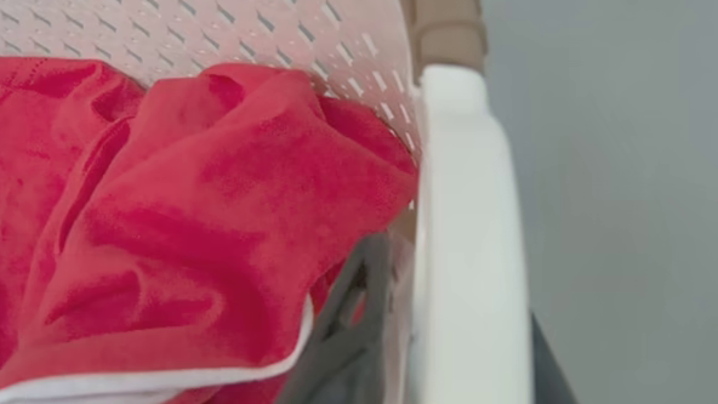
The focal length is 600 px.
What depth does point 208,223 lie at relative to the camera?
131mm

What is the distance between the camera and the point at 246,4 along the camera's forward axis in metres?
0.17

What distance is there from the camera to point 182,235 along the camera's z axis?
13.1cm

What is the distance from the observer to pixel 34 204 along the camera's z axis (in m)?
0.19
